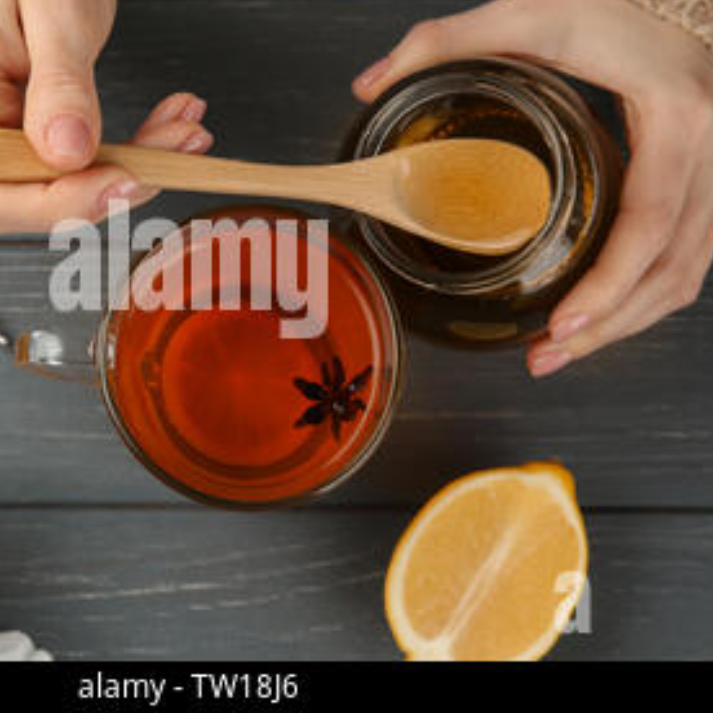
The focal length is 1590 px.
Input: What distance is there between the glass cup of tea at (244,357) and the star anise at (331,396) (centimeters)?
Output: 3.2
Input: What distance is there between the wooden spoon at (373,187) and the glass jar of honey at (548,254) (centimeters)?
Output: 5.8
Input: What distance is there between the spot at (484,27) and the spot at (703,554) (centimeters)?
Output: 20.5
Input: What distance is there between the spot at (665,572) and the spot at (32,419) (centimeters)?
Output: 23.0
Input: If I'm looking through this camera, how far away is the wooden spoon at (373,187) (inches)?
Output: 18.0
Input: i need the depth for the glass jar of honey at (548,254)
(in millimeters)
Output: 469
